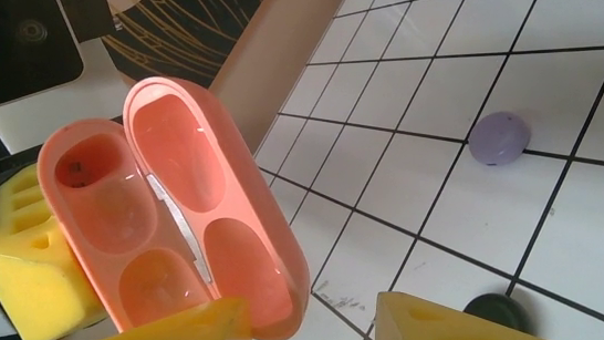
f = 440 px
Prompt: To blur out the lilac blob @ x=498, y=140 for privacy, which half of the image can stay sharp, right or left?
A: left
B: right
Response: A

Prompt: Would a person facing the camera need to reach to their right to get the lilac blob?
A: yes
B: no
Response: B

